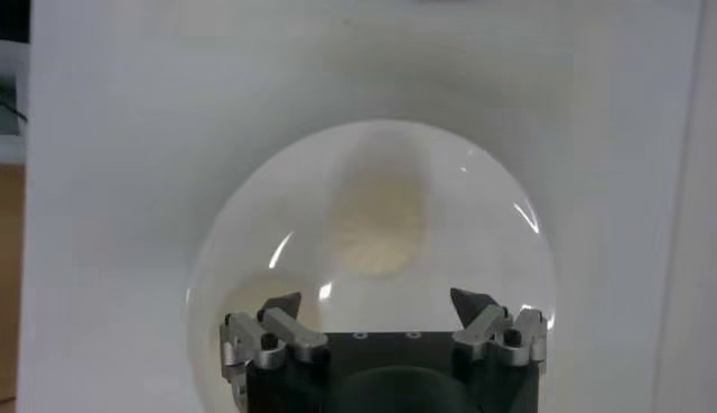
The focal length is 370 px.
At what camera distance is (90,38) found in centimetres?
26.1

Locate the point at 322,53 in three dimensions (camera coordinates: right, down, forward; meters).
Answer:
(-0.032, -0.125, 0.295)

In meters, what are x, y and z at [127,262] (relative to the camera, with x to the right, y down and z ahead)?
(-0.176, 0.038, 0.275)

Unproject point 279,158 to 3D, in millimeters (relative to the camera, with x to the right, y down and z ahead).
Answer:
(-62, -39, 277)

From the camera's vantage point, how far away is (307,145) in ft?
0.919

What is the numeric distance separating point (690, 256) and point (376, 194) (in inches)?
13.51

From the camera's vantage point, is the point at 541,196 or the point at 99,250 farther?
the point at 541,196

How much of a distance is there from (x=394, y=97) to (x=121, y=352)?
0.293m

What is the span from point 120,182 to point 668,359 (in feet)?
1.799

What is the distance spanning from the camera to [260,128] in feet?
0.950

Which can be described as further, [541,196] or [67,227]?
[541,196]

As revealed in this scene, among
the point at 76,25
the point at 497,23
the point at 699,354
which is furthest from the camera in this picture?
the point at 699,354

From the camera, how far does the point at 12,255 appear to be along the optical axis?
84.0 cm

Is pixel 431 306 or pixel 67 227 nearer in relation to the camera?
pixel 67 227

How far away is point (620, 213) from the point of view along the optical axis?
14.49 inches

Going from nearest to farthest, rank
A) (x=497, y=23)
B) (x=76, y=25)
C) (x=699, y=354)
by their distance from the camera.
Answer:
(x=76, y=25) < (x=497, y=23) < (x=699, y=354)

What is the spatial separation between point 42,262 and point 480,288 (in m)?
0.345

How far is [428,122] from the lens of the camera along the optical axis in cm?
31.8

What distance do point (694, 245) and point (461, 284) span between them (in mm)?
262

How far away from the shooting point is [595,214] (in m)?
0.362

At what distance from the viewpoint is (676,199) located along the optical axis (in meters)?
0.381

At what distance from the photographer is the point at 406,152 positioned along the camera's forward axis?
11.89 inches

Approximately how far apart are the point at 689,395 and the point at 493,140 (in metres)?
0.343
